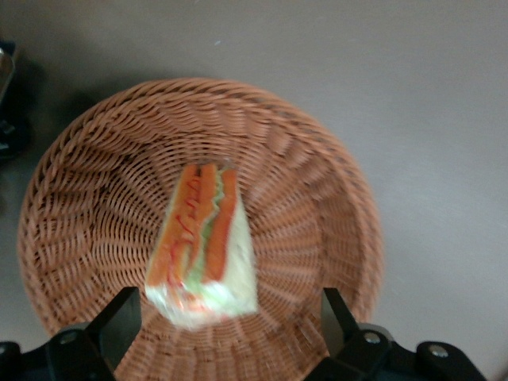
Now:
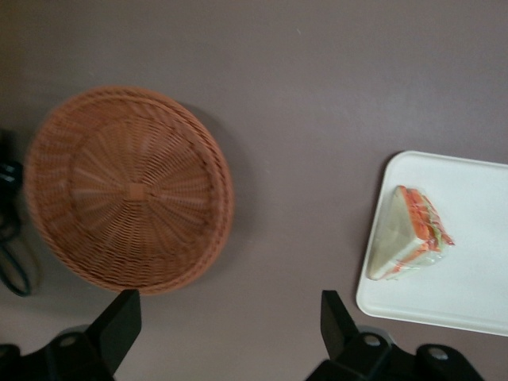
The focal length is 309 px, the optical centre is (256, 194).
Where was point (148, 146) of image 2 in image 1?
[257, 196]
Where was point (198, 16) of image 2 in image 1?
[423, 49]
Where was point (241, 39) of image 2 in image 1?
[461, 111]
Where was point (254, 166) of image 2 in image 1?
[383, 280]
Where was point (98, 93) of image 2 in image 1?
[242, 97]
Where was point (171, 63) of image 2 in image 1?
[348, 95]
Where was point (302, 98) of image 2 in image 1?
[492, 223]
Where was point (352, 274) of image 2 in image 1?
out of view
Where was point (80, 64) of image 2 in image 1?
[211, 26]
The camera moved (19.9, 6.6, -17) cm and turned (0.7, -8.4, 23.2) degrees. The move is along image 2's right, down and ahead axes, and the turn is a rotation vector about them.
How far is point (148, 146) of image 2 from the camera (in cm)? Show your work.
In image 1: (257, 196)
Lens distortion: small
Corrected for the turn = (257, 196) rotated by (-0.7, 8.4, -23.2) degrees = (303, 190)
Parallax in x = 303 - 148 = 155 px
Pixels from centre = 303 - 256 = 47 px
Depth = (focal length * move right - pixels from centre * move ahead) / parallax = (309 * 19.9 - 47 * (-17)) / 155 = (6149.1 - (-799)) / 155 = 6948.1 / 155 = 44.8 cm
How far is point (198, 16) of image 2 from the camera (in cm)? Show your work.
In image 1: (423, 49)
Lens distortion: small
Corrected for the turn = (423, 49) rotated by (-0.7, 8.4, -23.2) degrees = (406, -25)
Parallax in x = 406 - 198 = 208 px
Pixels from centre = 406 - 256 = 150 px
Depth = (focal length * move right - pixels from centre * move ahead) / parallax = (309 * 19.9 - 150 * (-17)) / 208 = (6149.1 - (-2550)) / 208 = 8699.1 / 208 = 41.8 cm
